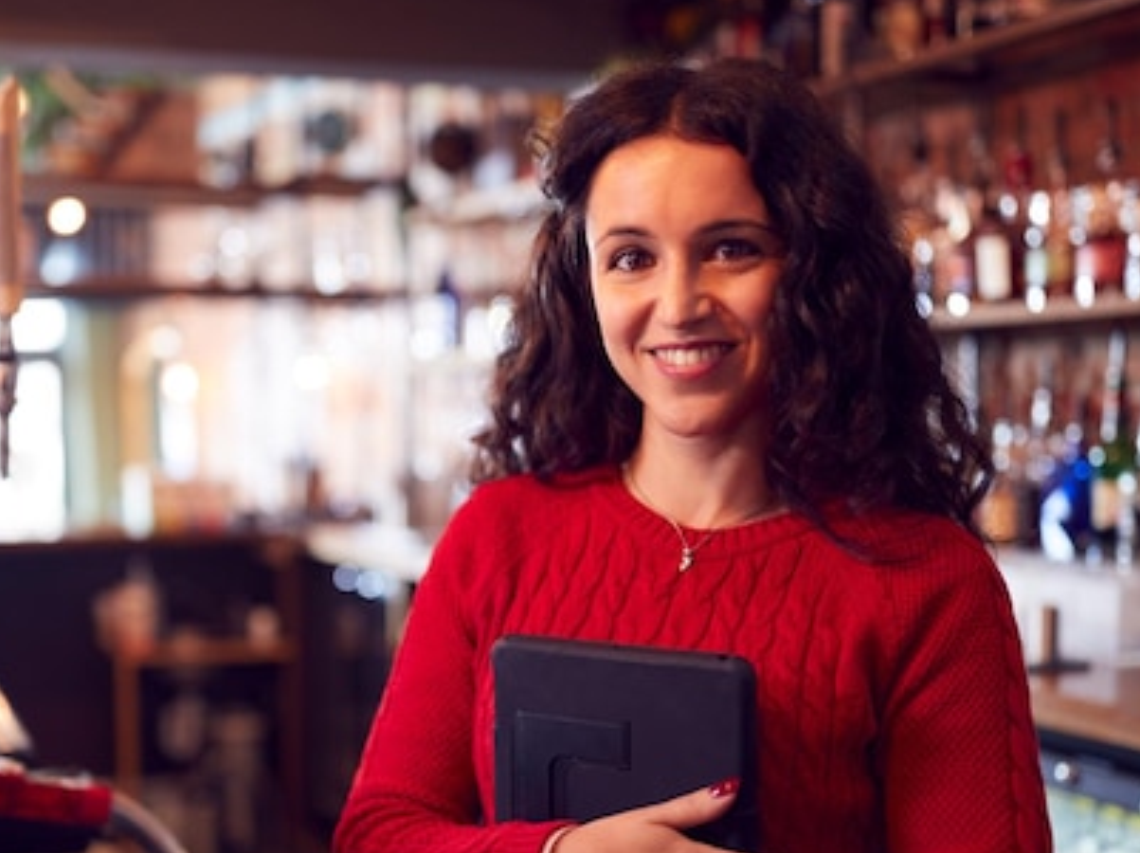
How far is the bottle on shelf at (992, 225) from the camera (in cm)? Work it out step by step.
Endpoints: (983, 142), (982, 303)
Actual size ≈ 30.8 cm
Apparent size = √((983 - 982)² + (303 - 142)²) = 161 px
Focal length ≈ 1820 px
Distance = focal length · actual size / apparent size = 1820 · 30.8 / 161 = 348.2 cm
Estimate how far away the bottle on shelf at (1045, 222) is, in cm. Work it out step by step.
Endpoints: (1054, 111), (1053, 299)
Actual size ≈ 35.7 cm
Apparent size = √((1054 - 1053)² + (299 - 111)²) = 188 px
Distance = focal length · actual size / apparent size = 1820 · 35.7 / 188 = 345.6 cm
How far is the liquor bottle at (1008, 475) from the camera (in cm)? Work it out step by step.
Endpoints: (1002, 417), (1002, 546)
Actual size ≈ 25.4 cm
Apparent size = 546 - 417 = 129 px
Distance = focal length · actual size / apparent size = 1820 · 25.4 / 129 = 358.4 cm
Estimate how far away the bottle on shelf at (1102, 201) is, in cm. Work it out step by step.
Endpoints: (1109, 98), (1109, 296)
Actual size ≈ 35.8 cm
Apparent size = 296 - 98 = 198 px
Distance = focal length · actual size / apparent size = 1820 · 35.8 / 198 = 329.1 cm
